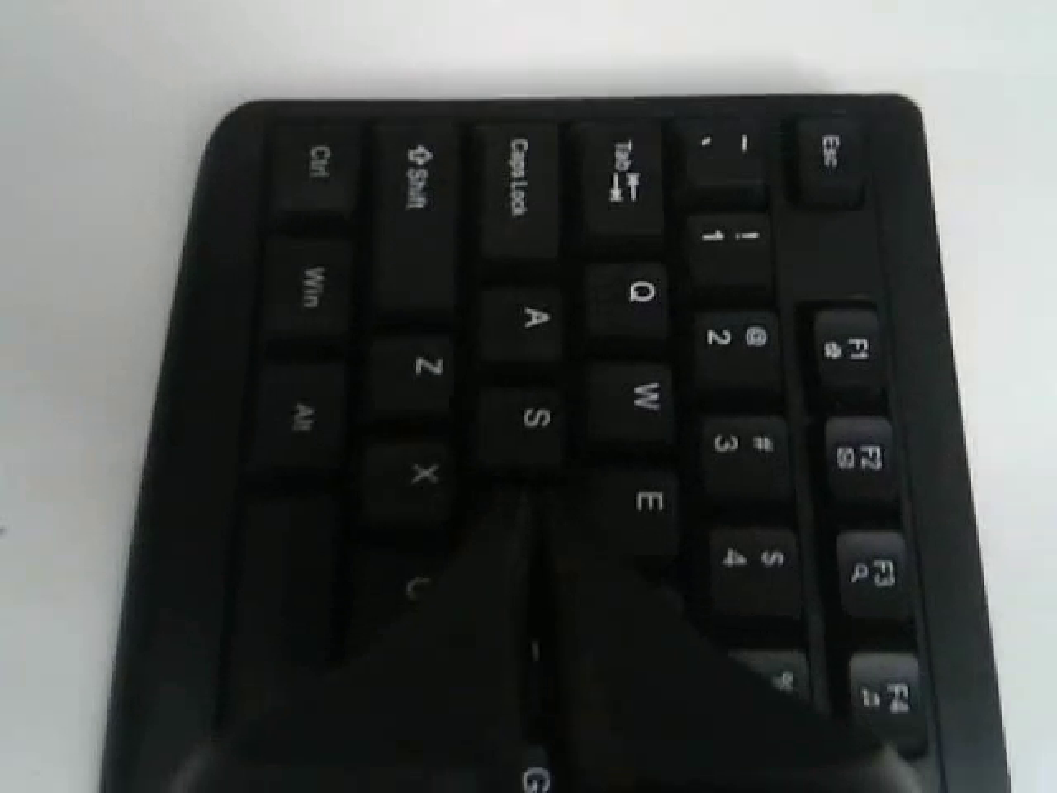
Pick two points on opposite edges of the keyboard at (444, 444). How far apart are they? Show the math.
Physical span ≈ 14.2 cm
Opposite edges: (151, 444), (962, 444)
Apparent span = 962 - 151 = 811 px
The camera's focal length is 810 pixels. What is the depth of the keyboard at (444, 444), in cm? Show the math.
Distance = focal length · physical span / apparent span = 810 · 14.2 / 811 = 14.2 cm
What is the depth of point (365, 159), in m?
0.155
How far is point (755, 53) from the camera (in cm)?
17.9
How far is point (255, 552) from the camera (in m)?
0.137
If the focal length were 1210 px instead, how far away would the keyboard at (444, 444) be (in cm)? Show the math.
Distance = focal length · physical span / apparent span = 1210 · 14.2 / 811 = 21.2 cm
